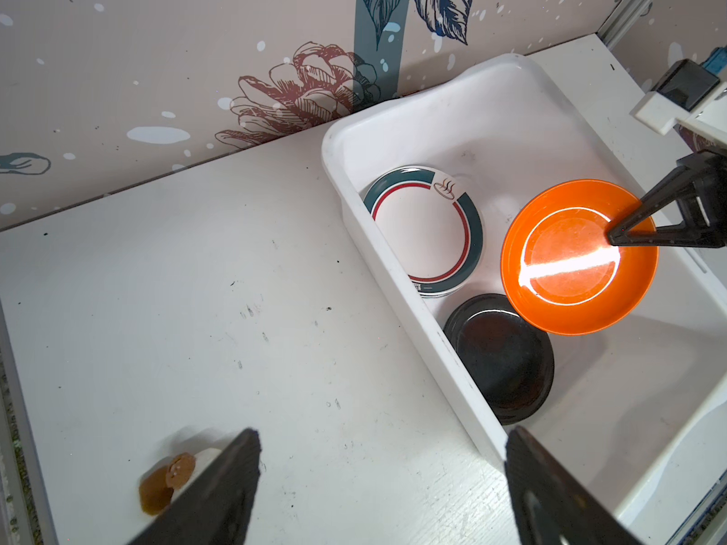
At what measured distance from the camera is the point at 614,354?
42.6 cm

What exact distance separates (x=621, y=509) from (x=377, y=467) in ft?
0.753

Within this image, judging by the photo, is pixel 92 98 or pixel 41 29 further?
pixel 92 98

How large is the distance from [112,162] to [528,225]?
0.505 metres

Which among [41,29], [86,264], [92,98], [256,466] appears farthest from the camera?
[86,264]

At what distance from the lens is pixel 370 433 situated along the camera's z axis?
37.0cm

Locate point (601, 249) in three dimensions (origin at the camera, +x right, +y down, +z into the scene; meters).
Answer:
(0.249, -0.023, 0.305)

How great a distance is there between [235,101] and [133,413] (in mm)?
372

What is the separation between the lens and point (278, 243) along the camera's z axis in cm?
42.8

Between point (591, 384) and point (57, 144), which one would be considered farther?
point (591, 384)

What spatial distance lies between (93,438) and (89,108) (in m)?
0.329

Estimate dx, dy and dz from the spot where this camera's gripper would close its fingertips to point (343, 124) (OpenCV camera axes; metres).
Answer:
(-0.025, -0.192, 0.221)

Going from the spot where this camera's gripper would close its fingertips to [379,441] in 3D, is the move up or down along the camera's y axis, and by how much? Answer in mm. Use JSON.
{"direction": "down", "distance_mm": 138}

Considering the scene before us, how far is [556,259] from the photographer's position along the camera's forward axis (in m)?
0.314

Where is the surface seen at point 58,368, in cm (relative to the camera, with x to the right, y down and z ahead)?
(-33.5, 9.9, 36.2)

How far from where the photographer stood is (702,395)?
11.19 inches

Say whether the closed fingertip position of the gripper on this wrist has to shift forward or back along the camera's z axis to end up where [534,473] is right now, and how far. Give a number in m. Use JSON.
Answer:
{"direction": "back", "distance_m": 0.019}

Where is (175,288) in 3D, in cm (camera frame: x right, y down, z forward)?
(-23.2, 1.8, 39.8)

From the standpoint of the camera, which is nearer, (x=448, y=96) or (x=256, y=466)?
(x=256, y=466)

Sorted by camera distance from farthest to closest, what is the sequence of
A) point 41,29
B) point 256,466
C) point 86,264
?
point 86,264
point 41,29
point 256,466

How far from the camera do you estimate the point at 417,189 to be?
0.446 m

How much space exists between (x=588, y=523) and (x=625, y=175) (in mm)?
417

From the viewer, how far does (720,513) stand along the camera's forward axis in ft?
1.290

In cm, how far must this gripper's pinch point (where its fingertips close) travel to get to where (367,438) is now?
30.5

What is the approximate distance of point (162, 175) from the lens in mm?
456

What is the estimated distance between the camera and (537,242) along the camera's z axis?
1.027ft

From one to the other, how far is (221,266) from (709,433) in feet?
2.358
